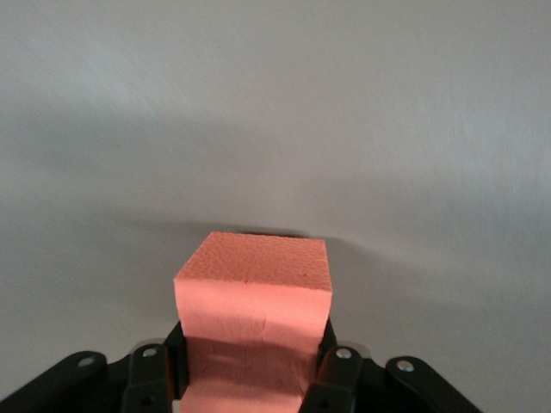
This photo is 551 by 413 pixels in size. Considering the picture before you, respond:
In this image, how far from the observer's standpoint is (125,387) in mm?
104

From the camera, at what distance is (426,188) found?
7.05 inches

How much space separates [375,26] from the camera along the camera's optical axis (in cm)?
16.6

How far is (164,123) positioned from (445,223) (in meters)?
0.165

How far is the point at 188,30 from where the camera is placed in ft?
0.571

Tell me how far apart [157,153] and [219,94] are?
0.049m

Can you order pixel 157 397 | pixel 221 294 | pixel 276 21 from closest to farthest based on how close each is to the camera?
pixel 157 397, pixel 221 294, pixel 276 21

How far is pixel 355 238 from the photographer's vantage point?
0.616 ft

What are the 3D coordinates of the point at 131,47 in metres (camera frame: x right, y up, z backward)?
(-0.079, 0.088, -0.178)

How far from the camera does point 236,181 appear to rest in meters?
0.187

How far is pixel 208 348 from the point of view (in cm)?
12.9

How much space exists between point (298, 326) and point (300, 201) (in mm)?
79

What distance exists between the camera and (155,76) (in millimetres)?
180

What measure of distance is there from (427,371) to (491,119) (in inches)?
5.22

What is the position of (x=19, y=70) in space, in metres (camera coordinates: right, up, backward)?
(-0.145, 0.078, -0.186)

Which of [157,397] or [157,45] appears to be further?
[157,45]

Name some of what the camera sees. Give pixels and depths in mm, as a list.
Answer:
- orange block (255, 297): 120 mm

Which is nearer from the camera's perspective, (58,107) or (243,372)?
(243,372)
